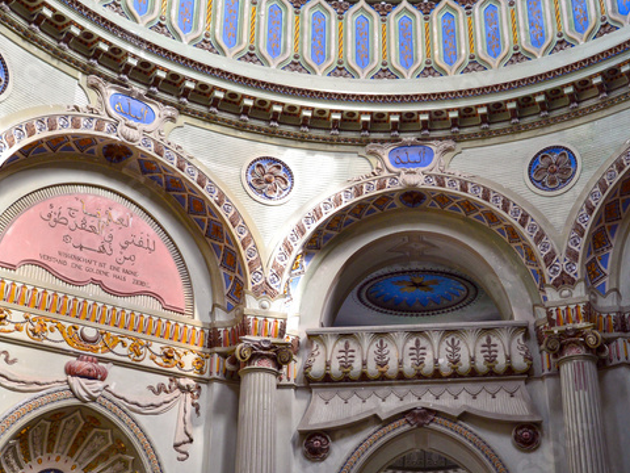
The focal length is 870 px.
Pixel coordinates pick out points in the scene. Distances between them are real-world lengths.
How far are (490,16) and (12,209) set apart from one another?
8695mm

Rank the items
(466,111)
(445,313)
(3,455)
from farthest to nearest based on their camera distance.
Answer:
(445,313) > (466,111) > (3,455)

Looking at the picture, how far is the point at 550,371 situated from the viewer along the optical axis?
1303cm

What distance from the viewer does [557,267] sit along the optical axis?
1331cm

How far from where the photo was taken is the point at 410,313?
18.1 m

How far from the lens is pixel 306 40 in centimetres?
1574

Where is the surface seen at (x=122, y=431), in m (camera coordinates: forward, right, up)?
(12.57, -2.68, -2.75)

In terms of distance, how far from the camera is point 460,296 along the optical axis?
56.8 feet

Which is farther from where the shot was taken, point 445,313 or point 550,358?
point 445,313

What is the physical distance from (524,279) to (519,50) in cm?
414

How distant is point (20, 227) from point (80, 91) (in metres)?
2.28

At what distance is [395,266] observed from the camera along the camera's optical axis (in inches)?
623

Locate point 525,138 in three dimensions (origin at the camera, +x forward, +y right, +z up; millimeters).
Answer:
(14498, 3569, 1655)

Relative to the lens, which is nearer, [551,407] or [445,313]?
[551,407]

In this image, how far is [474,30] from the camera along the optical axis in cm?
1563

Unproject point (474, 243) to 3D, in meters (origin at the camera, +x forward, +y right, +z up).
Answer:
(14.58, 2.71, -0.12)

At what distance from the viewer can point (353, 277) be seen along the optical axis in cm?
1531

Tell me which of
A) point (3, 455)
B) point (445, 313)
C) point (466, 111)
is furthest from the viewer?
point (445, 313)

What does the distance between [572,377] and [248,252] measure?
211 inches

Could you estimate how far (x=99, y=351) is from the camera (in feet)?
42.0

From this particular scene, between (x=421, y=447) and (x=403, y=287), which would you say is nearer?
(x=421, y=447)

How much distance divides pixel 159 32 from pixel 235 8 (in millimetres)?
1560

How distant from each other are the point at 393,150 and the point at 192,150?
3.35 m
